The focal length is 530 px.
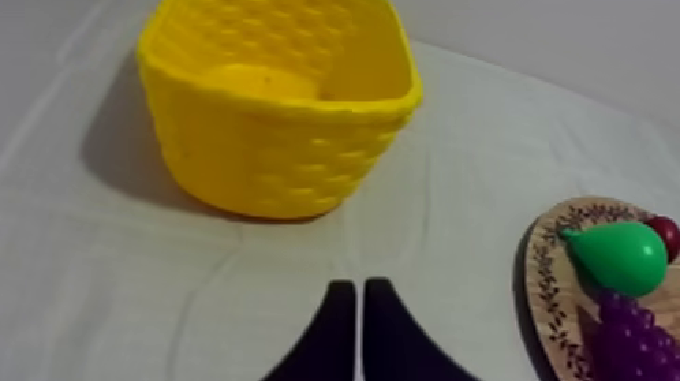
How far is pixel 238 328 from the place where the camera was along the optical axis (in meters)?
0.308

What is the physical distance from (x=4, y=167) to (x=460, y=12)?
57.7cm

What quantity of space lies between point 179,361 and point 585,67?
693 mm

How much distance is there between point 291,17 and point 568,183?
34.0 cm

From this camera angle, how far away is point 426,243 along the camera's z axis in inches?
16.21

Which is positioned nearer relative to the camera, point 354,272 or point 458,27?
point 354,272

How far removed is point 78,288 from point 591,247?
0.396 meters

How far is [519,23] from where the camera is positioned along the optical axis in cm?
68.0

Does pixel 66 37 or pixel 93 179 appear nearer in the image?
pixel 93 179

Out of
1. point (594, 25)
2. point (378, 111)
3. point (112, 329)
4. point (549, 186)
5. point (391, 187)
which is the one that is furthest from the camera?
point (594, 25)

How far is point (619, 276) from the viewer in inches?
15.41

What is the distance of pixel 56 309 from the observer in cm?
27.9

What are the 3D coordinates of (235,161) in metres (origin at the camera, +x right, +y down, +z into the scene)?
(-0.066, -0.018, 0.331)

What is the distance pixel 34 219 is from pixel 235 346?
16.8 centimetres

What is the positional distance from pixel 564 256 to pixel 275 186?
25.8 centimetres

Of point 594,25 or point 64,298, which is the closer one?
point 64,298

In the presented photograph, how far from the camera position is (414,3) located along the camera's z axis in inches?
26.31

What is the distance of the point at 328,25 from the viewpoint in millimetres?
488

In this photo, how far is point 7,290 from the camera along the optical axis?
0.906 ft

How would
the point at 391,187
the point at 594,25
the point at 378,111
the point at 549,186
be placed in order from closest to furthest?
the point at 378,111, the point at 391,187, the point at 549,186, the point at 594,25

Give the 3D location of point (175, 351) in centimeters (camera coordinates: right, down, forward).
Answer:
(-9.5, 9.2, 28.4)

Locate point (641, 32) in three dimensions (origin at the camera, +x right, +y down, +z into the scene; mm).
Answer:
(448, -240, 672)

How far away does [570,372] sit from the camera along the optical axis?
0.333 meters
